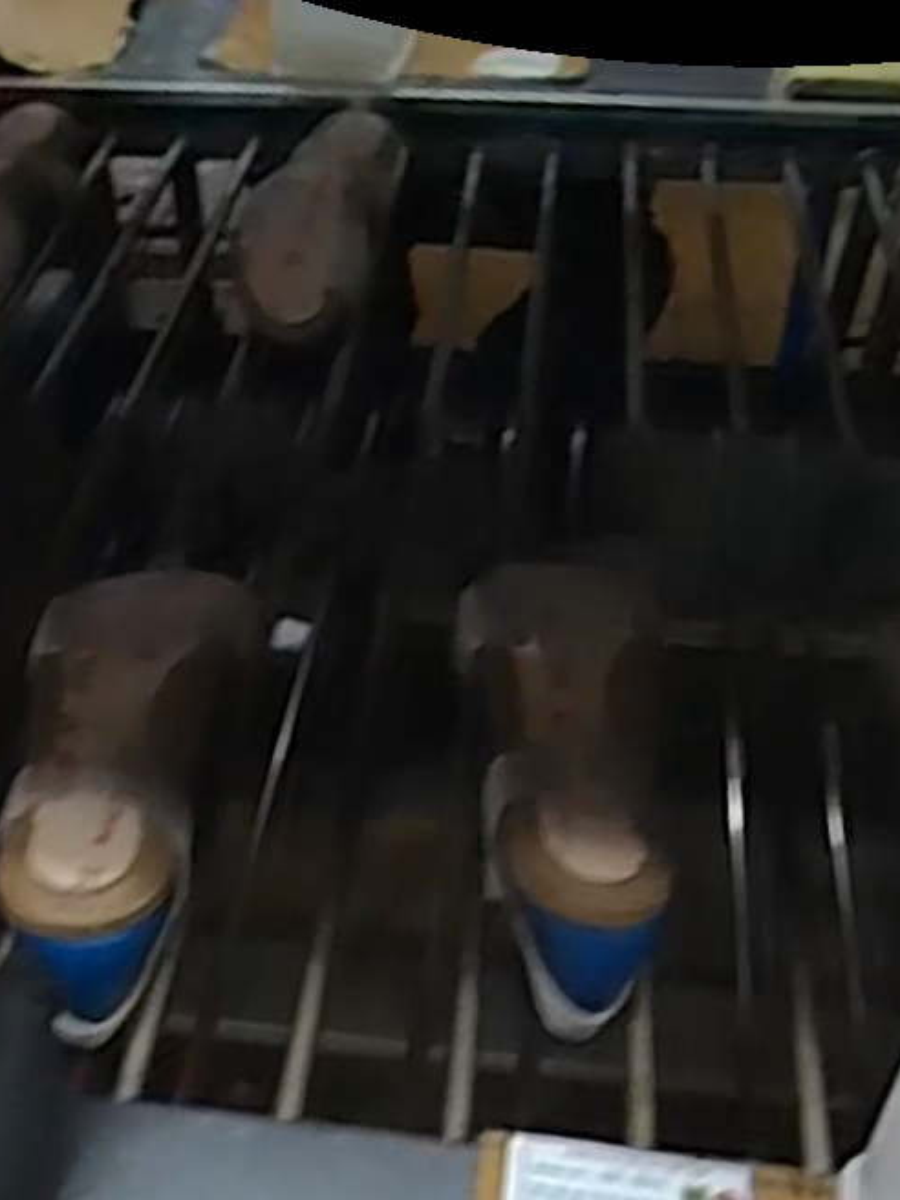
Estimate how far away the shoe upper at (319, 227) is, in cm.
99.0
